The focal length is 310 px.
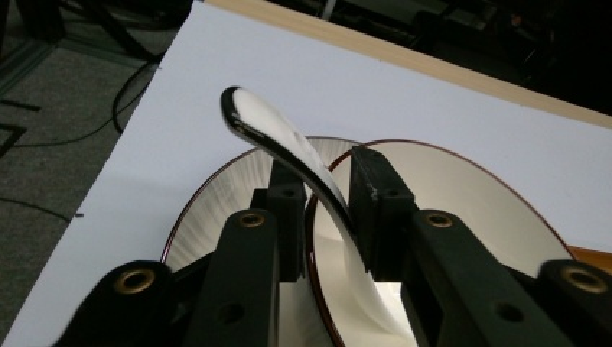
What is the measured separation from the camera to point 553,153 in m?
0.324

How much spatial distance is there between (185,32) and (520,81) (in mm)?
1112

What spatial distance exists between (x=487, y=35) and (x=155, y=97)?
134.7 centimetres

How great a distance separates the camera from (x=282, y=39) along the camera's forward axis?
0.301 m

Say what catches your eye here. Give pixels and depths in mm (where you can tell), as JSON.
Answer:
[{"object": "ribbed plate", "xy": [233, 190], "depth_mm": 152}, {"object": "bowl", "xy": [449, 195], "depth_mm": 146}, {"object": "glossy white spoon", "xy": [280, 138]}]

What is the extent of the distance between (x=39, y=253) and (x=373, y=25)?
172.3 cm

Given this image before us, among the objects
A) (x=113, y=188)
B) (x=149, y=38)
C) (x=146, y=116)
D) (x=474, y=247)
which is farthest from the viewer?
(x=149, y=38)

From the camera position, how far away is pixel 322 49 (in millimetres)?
313

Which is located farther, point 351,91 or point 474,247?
point 351,91

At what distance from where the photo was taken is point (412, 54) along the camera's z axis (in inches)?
16.33

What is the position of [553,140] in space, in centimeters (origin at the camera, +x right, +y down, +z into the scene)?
(27.6, -3.5, 34.3)

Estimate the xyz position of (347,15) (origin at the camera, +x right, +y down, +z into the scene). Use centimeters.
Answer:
(23.5, -87.0, 171.9)

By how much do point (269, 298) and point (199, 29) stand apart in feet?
0.911

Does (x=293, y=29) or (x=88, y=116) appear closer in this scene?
(x=293, y=29)

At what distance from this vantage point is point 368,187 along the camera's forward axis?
8.3 cm

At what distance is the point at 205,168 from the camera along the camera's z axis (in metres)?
0.186

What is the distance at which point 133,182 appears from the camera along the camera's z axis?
0.540 ft

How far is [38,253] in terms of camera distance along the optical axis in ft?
2.251
